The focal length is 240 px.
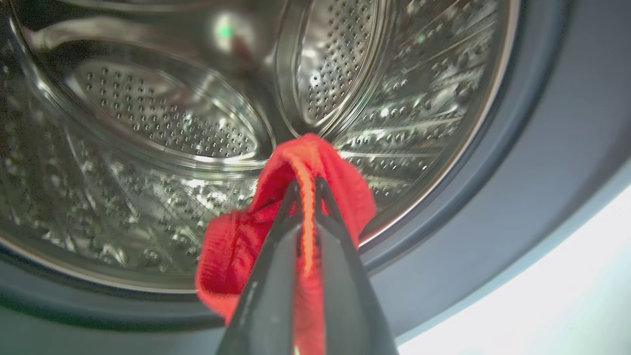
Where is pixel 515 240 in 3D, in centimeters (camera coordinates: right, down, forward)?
(14.4, 5.0, 16.7)

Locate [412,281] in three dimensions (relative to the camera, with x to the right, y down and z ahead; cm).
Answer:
(8.7, 9.7, 21.0)

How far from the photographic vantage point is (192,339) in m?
0.17

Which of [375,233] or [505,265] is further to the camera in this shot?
[375,233]

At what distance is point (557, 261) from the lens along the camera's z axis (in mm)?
172

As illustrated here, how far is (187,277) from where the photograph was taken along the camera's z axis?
0.21 metres

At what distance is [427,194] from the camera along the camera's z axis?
25.0 centimetres

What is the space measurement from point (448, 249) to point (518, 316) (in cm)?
10.8

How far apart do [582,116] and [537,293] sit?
0.563 ft

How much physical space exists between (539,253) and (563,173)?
2.20 inches

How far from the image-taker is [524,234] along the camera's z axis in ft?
0.53

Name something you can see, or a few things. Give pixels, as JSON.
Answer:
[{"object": "soft red garment", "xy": [231, 247]}]

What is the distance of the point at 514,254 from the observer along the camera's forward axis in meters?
0.17

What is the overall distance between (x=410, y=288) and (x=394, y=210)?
84 mm

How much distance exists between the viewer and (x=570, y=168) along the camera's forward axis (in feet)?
0.45

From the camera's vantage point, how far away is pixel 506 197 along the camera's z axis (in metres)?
0.18

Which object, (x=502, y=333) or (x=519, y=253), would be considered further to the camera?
(x=502, y=333)
